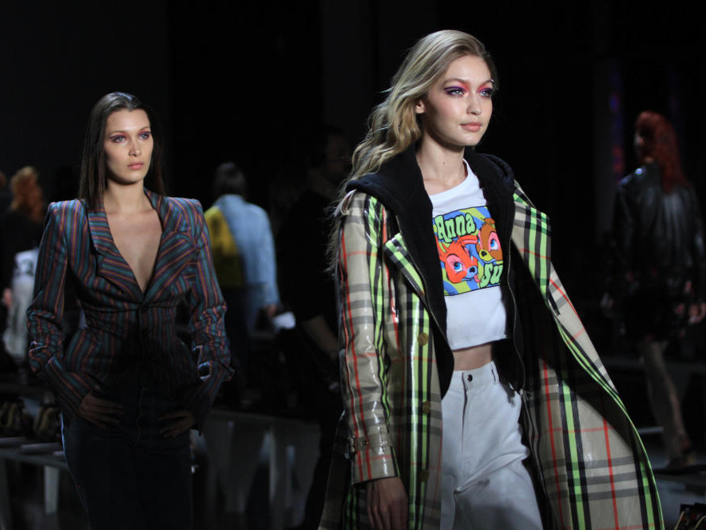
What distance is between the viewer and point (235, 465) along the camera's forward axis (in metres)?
10.8

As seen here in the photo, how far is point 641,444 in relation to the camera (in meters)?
4.72

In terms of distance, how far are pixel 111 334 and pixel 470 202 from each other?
4.22 ft

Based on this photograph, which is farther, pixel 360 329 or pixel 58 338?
pixel 58 338

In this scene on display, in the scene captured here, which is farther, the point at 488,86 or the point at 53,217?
the point at 53,217

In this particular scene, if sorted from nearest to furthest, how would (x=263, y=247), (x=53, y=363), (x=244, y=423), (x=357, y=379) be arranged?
(x=357, y=379)
(x=53, y=363)
(x=244, y=423)
(x=263, y=247)

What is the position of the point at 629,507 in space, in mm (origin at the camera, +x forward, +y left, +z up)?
(4714, -547, -479)

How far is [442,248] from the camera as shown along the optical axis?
4700 mm

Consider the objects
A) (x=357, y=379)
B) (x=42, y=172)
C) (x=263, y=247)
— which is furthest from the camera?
(x=42, y=172)

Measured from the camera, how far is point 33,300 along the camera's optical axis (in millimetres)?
5836

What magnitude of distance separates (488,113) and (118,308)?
136 centimetres

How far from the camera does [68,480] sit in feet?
39.8

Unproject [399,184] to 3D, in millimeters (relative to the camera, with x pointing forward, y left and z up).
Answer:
(4668, -92, 158)

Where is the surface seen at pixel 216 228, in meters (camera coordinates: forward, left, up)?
(14.10, 0.81, 0.22)

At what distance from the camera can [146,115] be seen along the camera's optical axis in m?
5.97

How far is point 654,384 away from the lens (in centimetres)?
1121

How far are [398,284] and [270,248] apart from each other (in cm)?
959

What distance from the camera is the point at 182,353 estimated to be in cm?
587

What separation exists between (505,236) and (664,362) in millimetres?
6963

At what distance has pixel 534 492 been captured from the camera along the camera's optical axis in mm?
4795

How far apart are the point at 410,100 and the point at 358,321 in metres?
0.64

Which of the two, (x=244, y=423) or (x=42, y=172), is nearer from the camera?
(x=244, y=423)

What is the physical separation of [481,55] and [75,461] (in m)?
1.58
